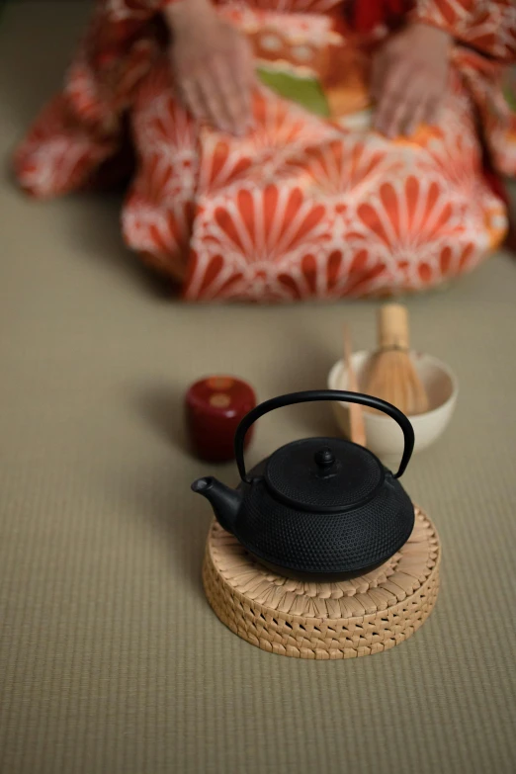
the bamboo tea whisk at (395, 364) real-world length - 107 millimetres
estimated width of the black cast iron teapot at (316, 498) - 172 millimetres
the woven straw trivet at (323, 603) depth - 1063 millimetres
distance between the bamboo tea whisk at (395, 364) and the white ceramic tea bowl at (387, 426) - 89 millimetres
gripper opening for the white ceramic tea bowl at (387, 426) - 117 millimetres
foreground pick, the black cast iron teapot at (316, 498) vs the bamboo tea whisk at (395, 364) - the black cast iron teapot
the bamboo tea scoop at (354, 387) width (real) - 10 millimetres
